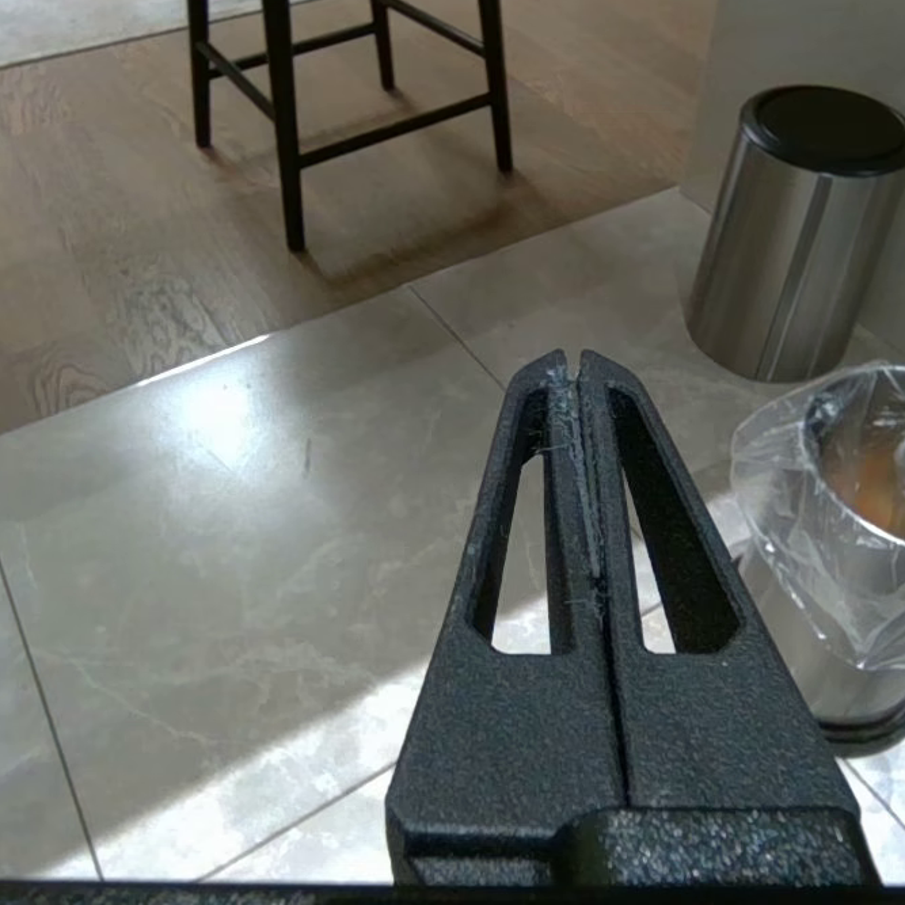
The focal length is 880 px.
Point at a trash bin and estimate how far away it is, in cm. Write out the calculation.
Pixel: (825, 149)
Opposite edges: (740, 373), (845, 91)
Size in pixels = √((845 − 740)² + (373 − 91)²) = 301 px
Physical size ≈ 36.5 cm
Distance from the camera = focal length × physical size / size in pixels = 880 × 36.5 / 301 = 106.7 cm
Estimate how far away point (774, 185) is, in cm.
99.7
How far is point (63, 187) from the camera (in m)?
1.48
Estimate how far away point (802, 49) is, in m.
1.14
